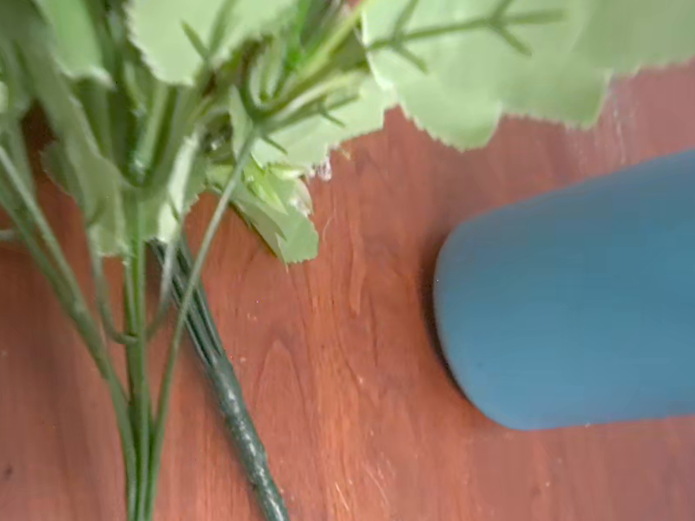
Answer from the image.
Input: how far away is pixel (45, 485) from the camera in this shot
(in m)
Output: Approx. 0.150 m
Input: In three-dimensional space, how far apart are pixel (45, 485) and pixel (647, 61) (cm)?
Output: Approx. 16.6 cm
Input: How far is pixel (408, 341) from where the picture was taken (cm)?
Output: Approx. 27.8 cm
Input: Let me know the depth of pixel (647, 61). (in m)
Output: Approx. 0.115 m
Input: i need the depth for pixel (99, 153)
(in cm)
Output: Approx. 10.9 cm
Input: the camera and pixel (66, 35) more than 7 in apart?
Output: No
